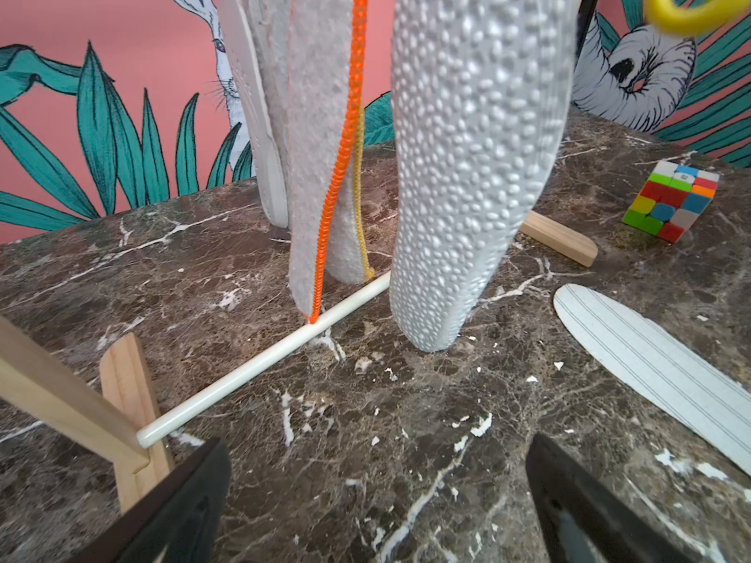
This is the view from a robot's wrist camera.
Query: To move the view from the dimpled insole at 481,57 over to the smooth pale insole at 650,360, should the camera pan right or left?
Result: Right.
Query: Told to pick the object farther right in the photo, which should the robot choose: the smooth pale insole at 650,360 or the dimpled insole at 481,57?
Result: The smooth pale insole.
